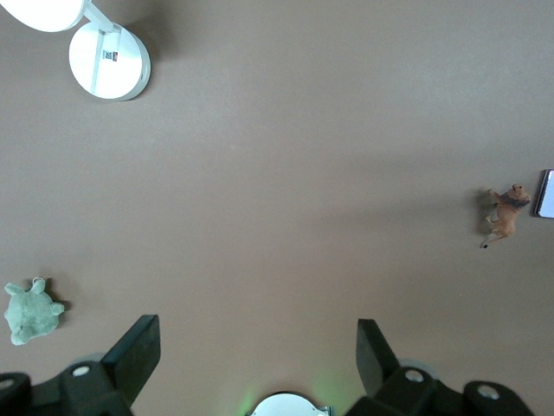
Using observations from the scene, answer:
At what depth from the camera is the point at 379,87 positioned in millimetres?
568

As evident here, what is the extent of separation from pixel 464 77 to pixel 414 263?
1.115 ft

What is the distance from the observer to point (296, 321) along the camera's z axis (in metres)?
0.67

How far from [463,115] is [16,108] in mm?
779

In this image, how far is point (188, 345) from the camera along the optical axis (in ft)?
2.25

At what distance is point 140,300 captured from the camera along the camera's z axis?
0.66 meters

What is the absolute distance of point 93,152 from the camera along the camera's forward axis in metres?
0.60

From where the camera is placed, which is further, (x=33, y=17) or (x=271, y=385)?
(x=271, y=385)

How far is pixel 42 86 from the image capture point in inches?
22.59

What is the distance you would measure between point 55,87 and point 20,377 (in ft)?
2.04

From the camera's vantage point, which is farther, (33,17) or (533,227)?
(533,227)

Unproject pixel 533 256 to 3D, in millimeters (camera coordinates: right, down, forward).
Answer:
(485, 86, 634)

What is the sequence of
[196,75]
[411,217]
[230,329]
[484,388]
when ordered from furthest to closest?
1. [230,329]
2. [411,217]
3. [196,75]
4. [484,388]

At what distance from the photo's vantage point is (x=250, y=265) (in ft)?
2.11

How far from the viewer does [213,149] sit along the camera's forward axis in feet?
1.95

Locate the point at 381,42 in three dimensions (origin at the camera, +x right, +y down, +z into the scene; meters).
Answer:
(0.168, -0.281, 0.552)

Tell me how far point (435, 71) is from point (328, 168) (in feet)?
0.79
